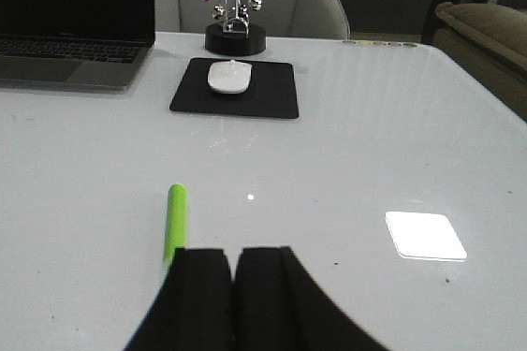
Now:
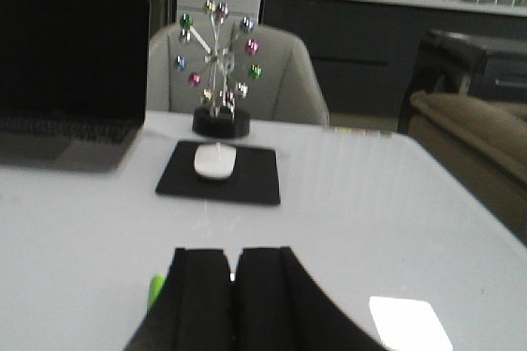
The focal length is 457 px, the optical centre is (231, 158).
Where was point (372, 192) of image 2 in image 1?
[394, 103]
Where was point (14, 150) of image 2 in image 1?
[23, 73]
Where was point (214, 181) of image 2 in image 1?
[229, 97]
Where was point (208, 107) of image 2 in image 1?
[220, 22]
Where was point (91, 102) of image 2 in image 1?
[98, 22]
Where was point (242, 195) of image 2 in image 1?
[259, 110]
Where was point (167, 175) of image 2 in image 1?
[180, 93]
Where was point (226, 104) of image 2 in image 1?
[239, 19]
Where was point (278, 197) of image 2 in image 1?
[296, 111]
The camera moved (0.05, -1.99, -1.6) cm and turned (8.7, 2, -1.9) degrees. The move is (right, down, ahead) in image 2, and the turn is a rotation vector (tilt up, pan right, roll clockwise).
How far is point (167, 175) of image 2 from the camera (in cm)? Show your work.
Same point in image 1: (180, 93)
Lens distortion: small
Corrected for the turn = (180, 93) rotated by (-8.7, -2, 1.9) degrees = (165, 161)
Parallax in y = 161 − 175 = -14 px
Pixels from centre = 161 − 158 = 3 px
Depth = (focal length × move down − pixels from centre × move ahead) / parallax = (457 × (-1.99) − 3 × (-1.6)) / (-14) = (-909.43 − (-4.8)) / (-14) = -904.63 / (-14) = 64.6 cm
